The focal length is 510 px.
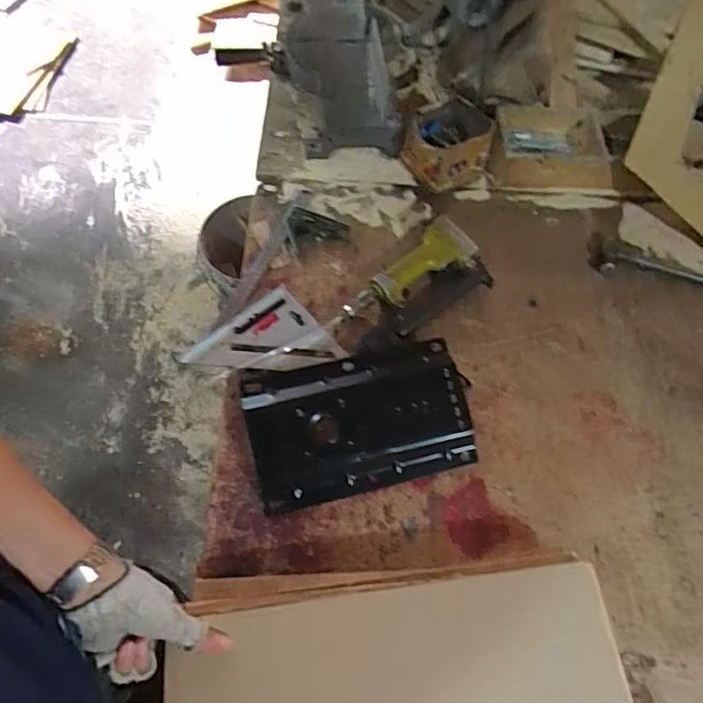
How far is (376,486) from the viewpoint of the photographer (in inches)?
24.80

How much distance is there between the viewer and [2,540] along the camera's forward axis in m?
0.419

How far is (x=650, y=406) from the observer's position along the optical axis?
684 mm

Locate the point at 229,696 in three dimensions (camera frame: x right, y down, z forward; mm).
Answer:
(-114, 324, 472)

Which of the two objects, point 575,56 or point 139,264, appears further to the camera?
point 139,264

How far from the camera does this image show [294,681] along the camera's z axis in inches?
19.01

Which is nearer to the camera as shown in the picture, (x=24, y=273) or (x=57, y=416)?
(x=57, y=416)

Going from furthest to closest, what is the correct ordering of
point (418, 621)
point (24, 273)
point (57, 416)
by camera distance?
1. point (24, 273)
2. point (57, 416)
3. point (418, 621)

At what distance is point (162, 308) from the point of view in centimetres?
157.4

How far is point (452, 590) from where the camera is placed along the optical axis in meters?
0.514

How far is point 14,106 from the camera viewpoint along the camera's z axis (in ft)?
6.474

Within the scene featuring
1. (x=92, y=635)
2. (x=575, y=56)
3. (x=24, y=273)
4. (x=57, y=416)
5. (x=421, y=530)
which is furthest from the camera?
(x=24, y=273)

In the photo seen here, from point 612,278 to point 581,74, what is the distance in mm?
380

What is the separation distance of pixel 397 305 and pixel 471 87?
40.8 cm

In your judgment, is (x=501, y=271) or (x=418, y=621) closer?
(x=418, y=621)

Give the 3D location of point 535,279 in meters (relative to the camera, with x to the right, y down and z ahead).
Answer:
(0.276, -0.108, 0.773)

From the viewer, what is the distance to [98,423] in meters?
1.410

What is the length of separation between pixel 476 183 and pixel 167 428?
1030 mm

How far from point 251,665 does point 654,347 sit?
0.647 m

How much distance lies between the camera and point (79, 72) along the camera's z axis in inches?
77.14

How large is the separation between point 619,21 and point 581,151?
9.05 inches

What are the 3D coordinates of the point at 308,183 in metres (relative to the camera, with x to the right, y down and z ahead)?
(-0.070, -0.275, 0.856)

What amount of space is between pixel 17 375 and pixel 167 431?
0.483 meters
